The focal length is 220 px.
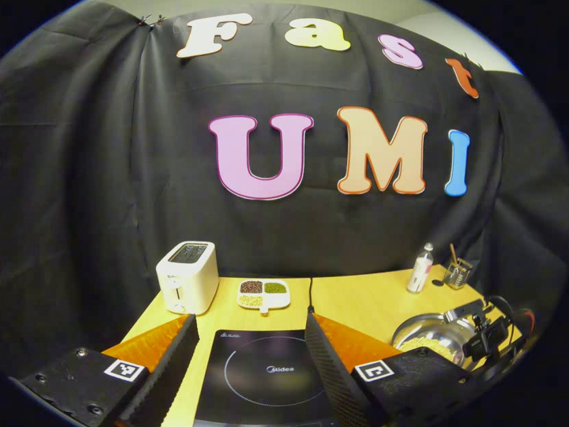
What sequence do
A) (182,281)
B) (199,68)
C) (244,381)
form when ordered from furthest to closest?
(199,68) → (182,281) → (244,381)

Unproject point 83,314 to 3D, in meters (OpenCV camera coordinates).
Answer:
(-0.687, 0.406, 0.430)

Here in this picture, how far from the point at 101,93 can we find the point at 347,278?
3.829ft

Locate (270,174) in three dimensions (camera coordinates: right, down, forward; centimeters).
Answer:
(-4.0, -13.7, 65.9)

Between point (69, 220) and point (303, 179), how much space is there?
76.9cm

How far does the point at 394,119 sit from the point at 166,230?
2.947 feet

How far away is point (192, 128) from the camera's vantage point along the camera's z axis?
0.61m

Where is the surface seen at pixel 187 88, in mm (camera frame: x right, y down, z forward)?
(-309, -491, 571)

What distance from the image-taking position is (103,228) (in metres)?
0.55

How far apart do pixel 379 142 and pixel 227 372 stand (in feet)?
2.50

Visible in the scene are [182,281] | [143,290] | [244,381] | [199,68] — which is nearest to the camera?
[244,381]

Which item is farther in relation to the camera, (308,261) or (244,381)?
(308,261)

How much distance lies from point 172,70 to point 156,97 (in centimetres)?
13.3

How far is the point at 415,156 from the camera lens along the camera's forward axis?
62.2 centimetres

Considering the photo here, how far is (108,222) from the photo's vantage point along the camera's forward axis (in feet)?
1.87

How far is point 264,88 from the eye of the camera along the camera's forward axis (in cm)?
58.2

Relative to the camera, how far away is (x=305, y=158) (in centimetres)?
63.8

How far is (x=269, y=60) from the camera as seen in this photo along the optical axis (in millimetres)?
552

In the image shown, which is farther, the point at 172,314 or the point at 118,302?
the point at 118,302

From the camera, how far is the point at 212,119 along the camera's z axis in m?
0.61

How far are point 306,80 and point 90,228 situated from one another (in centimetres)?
89.5

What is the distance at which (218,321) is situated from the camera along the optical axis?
462mm
